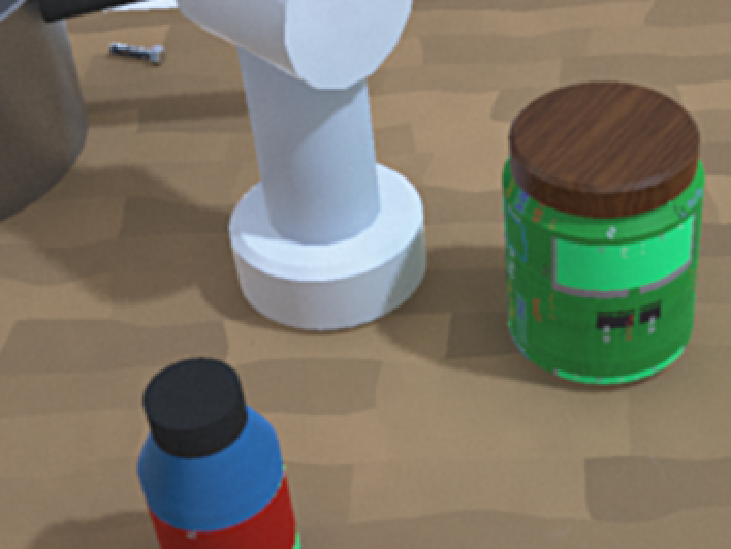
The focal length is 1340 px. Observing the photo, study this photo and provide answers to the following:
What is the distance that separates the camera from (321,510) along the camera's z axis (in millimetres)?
489

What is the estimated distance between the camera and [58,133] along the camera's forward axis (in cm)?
65.1

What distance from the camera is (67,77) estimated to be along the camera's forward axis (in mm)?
654

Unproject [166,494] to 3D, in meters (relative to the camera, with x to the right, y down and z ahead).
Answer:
(-0.061, 0.067, 0.412)

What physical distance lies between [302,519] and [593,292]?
0.438ft

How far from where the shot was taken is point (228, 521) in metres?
0.414

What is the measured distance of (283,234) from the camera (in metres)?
0.552

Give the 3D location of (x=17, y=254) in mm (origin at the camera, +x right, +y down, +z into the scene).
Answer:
(-159, -9, 619)

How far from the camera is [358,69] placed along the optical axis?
49.1 centimetres

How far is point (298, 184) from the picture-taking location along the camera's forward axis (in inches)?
20.80

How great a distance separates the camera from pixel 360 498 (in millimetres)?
491

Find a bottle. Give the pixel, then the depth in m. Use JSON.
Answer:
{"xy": [219, 500], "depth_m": 0.409}

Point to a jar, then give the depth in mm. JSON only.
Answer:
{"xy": [601, 230], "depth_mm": 467}

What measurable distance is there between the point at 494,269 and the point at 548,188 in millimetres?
117
